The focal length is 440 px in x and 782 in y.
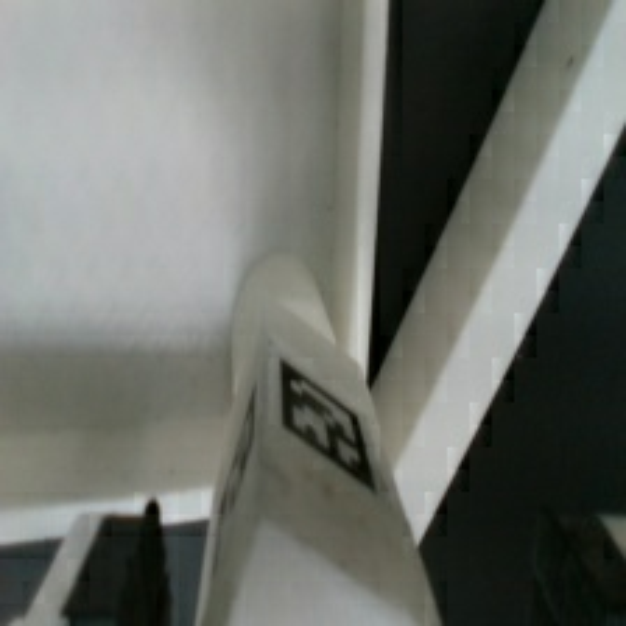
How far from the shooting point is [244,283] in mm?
154

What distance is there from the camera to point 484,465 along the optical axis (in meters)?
0.199

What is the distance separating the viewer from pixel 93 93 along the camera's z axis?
0.131m

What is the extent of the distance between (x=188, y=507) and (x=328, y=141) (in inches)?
3.18

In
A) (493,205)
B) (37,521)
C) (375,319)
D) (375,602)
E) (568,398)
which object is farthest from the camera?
(568,398)

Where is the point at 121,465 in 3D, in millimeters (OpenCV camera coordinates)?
(-63, 29, 143)

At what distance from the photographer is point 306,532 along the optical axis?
63 mm

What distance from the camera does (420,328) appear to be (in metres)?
0.163

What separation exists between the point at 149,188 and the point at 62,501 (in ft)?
0.193

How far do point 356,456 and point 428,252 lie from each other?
3.70 inches

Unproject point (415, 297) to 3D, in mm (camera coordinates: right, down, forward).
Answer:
(38, -2, 172)

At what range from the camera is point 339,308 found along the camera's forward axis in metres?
0.154

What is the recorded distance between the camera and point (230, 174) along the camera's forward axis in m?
0.145

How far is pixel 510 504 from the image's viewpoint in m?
0.207

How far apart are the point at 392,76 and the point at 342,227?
3.5 centimetres

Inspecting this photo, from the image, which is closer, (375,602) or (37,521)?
(375,602)

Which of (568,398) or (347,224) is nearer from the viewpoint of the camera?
(347,224)

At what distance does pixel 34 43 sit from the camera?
0.125 meters

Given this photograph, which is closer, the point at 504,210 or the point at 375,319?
the point at 504,210

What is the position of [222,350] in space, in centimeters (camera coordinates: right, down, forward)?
(-3.4, 0.9, 15.8)

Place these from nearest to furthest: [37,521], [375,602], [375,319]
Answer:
[375,602] < [37,521] < [375,319]

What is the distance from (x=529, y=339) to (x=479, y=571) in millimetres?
69

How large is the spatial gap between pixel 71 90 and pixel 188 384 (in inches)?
2.51
